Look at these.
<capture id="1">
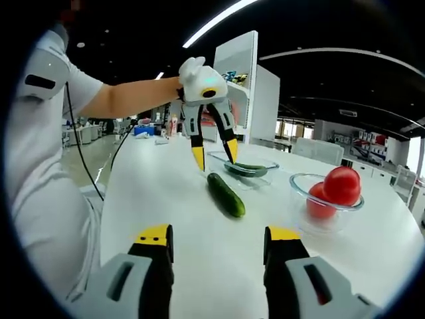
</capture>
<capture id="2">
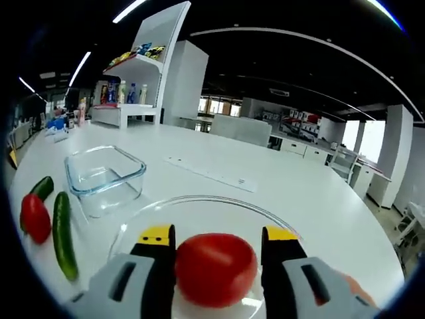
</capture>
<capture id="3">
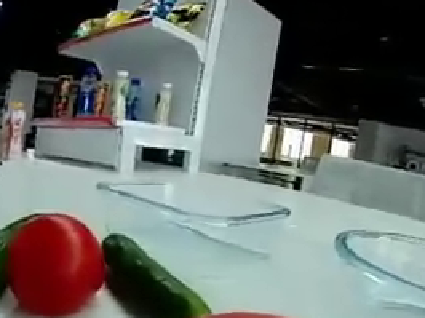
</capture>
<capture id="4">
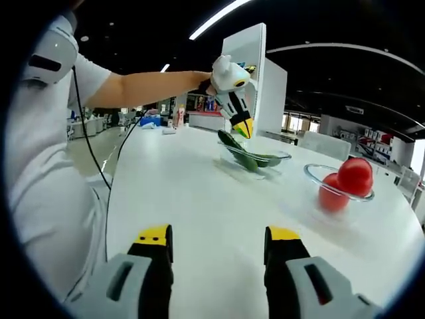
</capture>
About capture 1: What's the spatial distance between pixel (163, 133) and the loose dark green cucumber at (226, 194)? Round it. 119 cm
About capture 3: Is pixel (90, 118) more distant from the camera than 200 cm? no
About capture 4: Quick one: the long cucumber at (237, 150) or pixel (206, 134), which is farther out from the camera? pixel (206, 134)
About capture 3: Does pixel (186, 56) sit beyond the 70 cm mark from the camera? yes
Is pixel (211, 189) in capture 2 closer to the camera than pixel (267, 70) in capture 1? yes
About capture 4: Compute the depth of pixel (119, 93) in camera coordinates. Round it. 24 cm
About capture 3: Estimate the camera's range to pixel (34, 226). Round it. 19 cm
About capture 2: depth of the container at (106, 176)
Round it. 24 cm
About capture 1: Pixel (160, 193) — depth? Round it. 27 cm
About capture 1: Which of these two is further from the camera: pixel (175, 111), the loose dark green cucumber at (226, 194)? pixel (175, 111)
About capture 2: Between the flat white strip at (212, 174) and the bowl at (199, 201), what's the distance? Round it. 13 cm
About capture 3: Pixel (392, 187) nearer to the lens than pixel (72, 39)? yes
